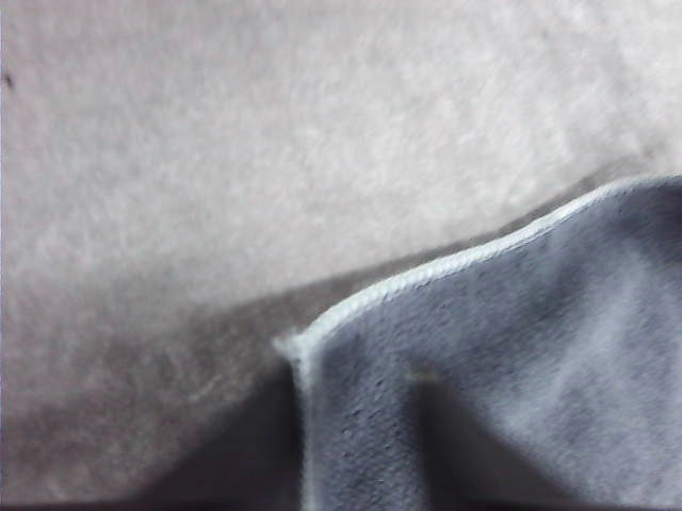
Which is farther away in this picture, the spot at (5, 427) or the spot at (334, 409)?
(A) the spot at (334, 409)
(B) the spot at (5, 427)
A

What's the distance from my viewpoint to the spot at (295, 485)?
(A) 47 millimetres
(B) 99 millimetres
B

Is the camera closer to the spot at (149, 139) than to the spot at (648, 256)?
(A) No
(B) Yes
B

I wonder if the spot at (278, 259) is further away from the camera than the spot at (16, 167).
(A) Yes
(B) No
A

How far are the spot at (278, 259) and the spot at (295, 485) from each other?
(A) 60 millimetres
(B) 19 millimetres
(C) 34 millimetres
A

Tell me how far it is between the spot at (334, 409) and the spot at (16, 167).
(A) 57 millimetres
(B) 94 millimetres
B

